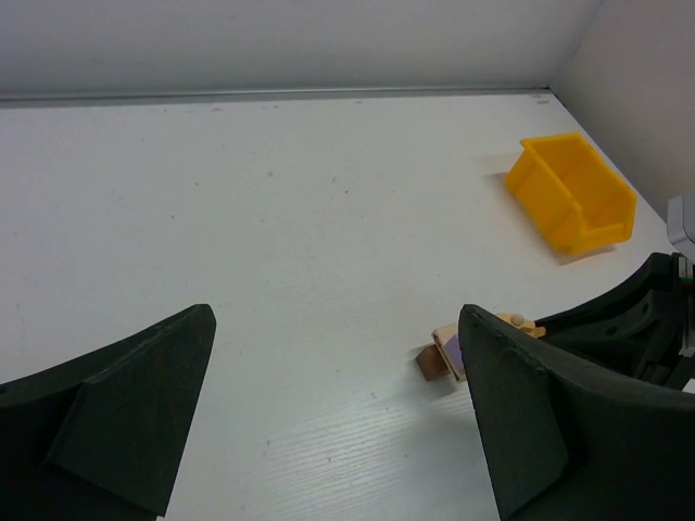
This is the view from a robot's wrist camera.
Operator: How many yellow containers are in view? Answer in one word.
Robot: One
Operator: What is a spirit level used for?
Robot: Checking if a surface is level
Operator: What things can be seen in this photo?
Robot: Table, bin, small block, robot grippers
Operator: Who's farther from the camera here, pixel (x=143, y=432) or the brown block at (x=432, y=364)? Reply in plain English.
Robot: Between pixel (x=143, y=432) and the brown block at (x=432, y=364), the greater distance from the camera belongs to the brown block at (x=432, y=364).
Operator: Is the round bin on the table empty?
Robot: The bin isn't round; it has straight sides and corners.
